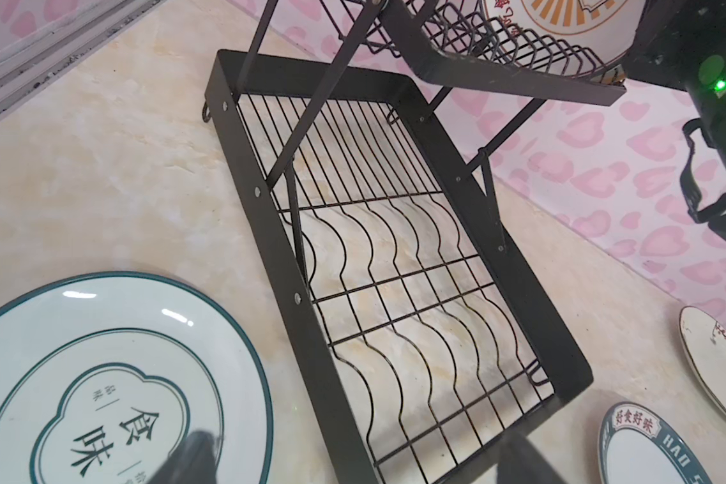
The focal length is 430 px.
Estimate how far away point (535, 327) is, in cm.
47.7
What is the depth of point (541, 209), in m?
0.75
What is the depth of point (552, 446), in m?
0.45
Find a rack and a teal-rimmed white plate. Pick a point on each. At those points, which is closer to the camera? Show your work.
Rack: at (434, 348), depth: about 41.2 cm
Teal-rimmed white plate: at (55, 407), depth: about 26.5 cm
Compare the depths: 26.5 < 41.2
Answer: teal-rimmed white plate
